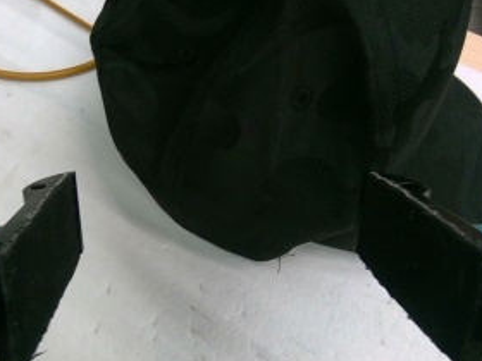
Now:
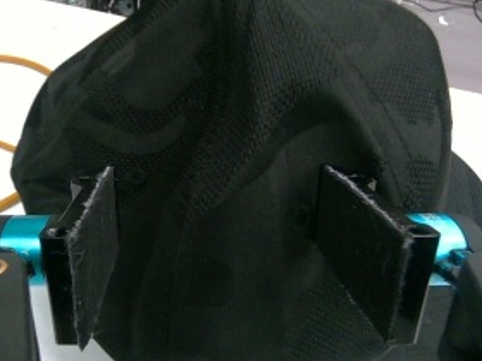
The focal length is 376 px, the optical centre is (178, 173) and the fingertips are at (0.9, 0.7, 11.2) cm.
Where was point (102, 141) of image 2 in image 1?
[166, 19]
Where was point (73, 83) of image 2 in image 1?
out of view
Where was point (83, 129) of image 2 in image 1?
[153, 7]
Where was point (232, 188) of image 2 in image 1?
[253, 62]
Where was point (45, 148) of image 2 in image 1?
[120, 20]
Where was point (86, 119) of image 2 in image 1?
out of view
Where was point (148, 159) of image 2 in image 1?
[199, 41]
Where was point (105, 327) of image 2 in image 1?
[143, 161]
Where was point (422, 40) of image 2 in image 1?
out of view
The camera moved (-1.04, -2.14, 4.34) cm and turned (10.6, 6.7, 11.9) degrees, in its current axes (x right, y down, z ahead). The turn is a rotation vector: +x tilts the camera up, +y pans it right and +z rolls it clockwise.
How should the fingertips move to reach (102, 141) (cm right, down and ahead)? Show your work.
Match in image 1: (166, 19)
Lens distortion: small
With the camera's turn undone = (166, 19) rotated by (-10.6, -6.7, -11.9) degrees = (100, 103)
Parallax in y = 103 − 141 = -38 px
Pixels from centre = 103 − 173 = -70 px
Depth = (focal length × move down − pixels from centre × move ahead) / parallax = (376 × (-2.14) − (-70) × 4.34) / (-38) = (-804.64 − (-303.8)) / (-38) = -500.84 / (-38) = 13.2 cm
Right of the camera = (x − centre x) × depth / focal length = (102 − 178) × 13.2 / 376 = -2.7 cm
Down from the camera = (y − centre y) × depth / focal length = (141 − 173) × 13.2 / 376 = -1.1 cm
From the fingertips = (right, down, depth) − fingertips = (-2.7, -1.1, 13.2) − (0.9, 0.7, 11.2) = (-3.6, -1.8, 2.0) cm
Between the fingers? no
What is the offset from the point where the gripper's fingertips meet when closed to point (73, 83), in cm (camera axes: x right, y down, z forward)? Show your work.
Match in image 1: out of view, so can't triangulate
Depth ≈ 12.6 cm
Right of the camera = (x − centre x) × depth / focal length = (73 − 178) × 12.6 / 376 = -3.5 cm
Down from the camera = (y − centre y) × depth / focal length = (83 − 173) × 12.6 / 376 = -3.0 cm
From the fingertips = (right, down, depth) − fingertips = (-3.5, -3.0, 12.6) − (0.9, 0.7, 11.2) = (-4.4, -3.7, 1.4) cm
Between the fingers? no
